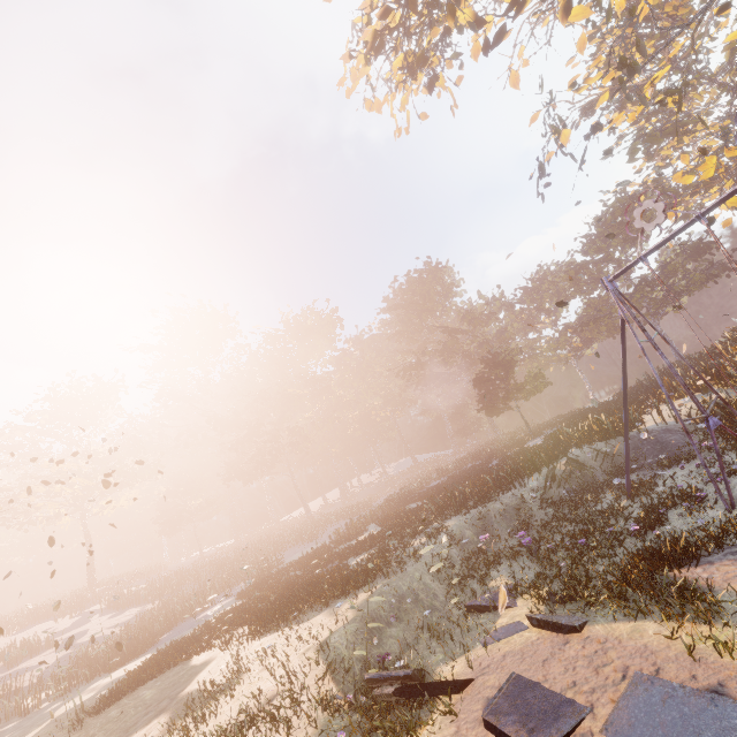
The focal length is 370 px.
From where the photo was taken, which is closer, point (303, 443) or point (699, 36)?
point (699, 36)

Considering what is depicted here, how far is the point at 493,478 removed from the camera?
65.0 feet

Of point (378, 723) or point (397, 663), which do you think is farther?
point (397, 663)

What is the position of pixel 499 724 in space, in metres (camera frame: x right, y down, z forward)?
(1.92, 5.25, 5.43)

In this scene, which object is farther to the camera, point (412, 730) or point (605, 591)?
point (605, 591)

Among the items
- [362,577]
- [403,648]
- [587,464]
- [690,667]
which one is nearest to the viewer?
[690,667]

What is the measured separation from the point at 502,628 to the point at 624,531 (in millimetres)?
4543

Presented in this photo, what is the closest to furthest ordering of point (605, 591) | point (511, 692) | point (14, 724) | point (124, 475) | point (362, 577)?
point (511, 692) < point (605, 591) < point (362, 577) < point (14, 724) < point (124, 475)

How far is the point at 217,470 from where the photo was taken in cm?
7119

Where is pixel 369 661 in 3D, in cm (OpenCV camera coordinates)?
(1, 683, 859)

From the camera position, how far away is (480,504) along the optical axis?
53.3 feet

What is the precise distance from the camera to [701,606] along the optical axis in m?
5.96

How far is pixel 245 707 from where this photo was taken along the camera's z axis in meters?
7.63

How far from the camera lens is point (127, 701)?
41.8 feet

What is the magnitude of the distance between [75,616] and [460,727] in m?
45.5

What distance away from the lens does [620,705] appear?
488 centimetres

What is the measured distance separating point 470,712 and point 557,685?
1.51 m

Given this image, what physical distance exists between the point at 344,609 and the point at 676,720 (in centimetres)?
845

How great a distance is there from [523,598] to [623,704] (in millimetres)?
3919

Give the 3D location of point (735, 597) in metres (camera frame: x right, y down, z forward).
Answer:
(5.79, 3.61, 5.82)

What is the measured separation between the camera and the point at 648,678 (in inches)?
197

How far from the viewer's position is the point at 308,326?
213ft

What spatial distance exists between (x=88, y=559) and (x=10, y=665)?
20335 mm
